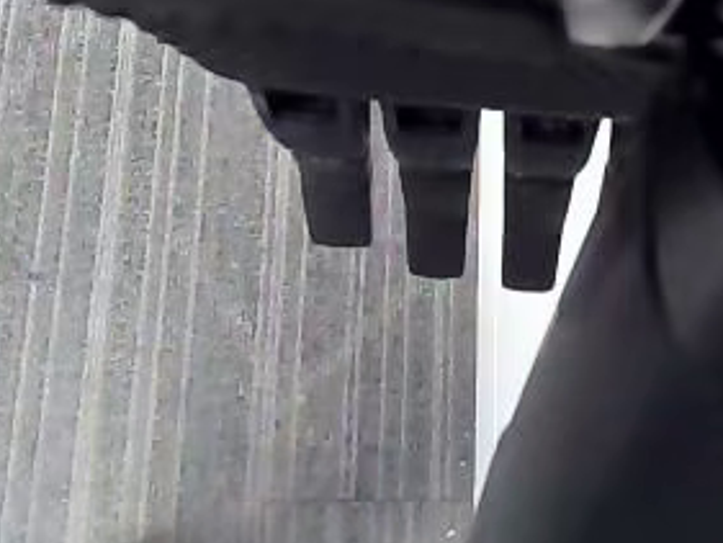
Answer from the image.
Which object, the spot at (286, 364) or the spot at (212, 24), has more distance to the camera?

The spot at (286, 364).

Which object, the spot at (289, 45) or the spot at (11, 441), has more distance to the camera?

The spot at (11, 441).

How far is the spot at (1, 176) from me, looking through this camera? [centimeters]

67.6 cm.

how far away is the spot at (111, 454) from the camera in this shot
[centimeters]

63.8 cm.

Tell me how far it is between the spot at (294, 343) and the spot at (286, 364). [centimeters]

1.7 cm.

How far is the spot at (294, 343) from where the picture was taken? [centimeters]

65.1 cm.

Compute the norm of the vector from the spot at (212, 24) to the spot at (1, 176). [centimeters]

66.2 cm.

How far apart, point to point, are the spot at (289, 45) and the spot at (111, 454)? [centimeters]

61.5 cm.

